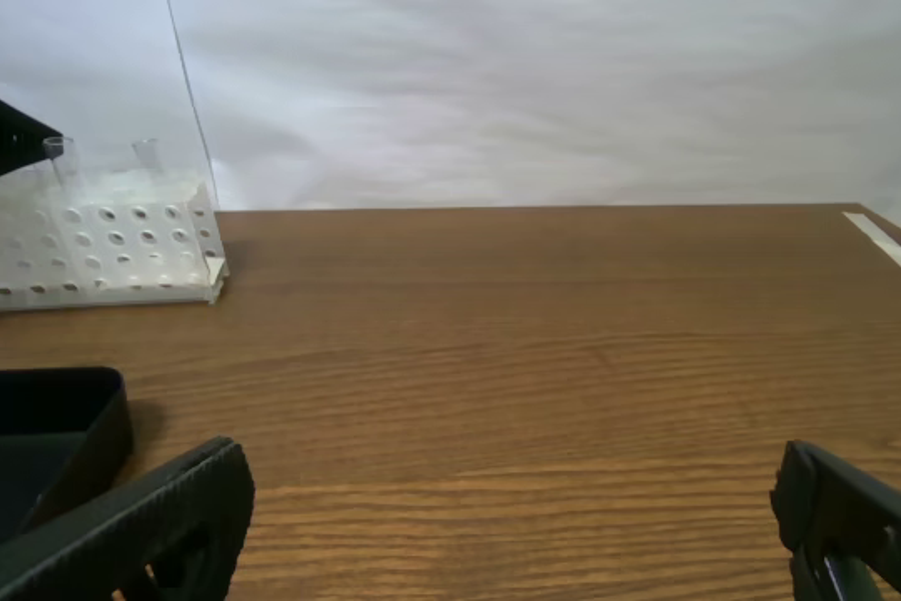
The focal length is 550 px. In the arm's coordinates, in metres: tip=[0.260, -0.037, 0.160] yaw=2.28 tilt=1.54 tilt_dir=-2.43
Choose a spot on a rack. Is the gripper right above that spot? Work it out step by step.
Rack: at (95, 251)
Where the gripper would land: below the picture
Error right in the picture ~ -0.312 m
Error up in the picture ~ 0.291 m
Picture right, in the arm's axes = (cos(yaw), sin(yaw)) = (cos(2.28), sin(2.28)) = (-0.651, 0.759)
Picture up, in the arm's axes = (-sin(yaw), cos(yaw)) = (-0.759, -0.651)
Move = error right * picture right + error up * picture up = -0.312 * (-0.651, 0.759) + 0.291 * (-0.759, -0.651) = (-0.018, -0.426) m
New position = tip + move = (0.260, -0.037) + (-0.018, -0.426) = (0.242, -0.463) m
Length of the move = sqrt((-0.018)**2 + (-0.426)**2) = 0.426 m
Lined up (within 0.02 m)? 0.426 >= 0.02, so no
